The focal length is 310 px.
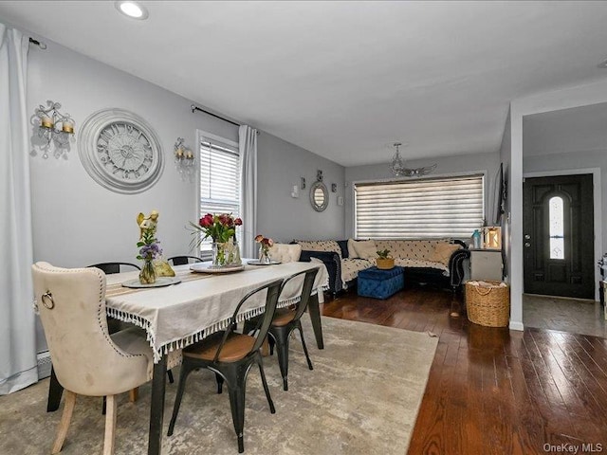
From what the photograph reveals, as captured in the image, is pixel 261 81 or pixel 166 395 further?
pixel 261 81

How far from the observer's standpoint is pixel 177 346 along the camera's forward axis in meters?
1.47

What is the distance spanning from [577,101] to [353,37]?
2.63 m

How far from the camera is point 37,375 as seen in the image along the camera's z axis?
232 cm

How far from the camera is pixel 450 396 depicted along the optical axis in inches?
81.4

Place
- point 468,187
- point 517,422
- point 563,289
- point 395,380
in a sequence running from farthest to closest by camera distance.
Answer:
point 468,187 > point 563,289 > point 395,380 > point 517,422

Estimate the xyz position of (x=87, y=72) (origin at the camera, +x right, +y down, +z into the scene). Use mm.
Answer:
(-1894, -1361, 2684)

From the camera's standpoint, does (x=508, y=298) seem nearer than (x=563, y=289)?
Yes

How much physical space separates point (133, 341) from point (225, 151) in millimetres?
2876

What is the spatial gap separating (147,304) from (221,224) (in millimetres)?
1035

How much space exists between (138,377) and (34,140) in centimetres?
209

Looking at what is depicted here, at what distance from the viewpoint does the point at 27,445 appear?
161 centimetres

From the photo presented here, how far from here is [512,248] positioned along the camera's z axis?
3.40m

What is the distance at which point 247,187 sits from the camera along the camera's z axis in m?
4.20

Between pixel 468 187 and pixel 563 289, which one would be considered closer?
pixel 563 289

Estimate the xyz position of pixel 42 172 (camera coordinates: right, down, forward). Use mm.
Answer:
(-2063, -431, 2414)

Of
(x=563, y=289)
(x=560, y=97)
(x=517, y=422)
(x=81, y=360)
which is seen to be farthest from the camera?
(x=563, y=289)

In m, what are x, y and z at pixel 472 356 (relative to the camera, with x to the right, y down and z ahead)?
(1.49, 1.14, 2.70)

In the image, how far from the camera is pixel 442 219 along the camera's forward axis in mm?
6324

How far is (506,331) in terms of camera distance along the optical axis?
336 cm

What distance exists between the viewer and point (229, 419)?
1.82m

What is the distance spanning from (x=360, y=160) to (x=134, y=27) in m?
5.13

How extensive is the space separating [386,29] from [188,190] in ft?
8.39
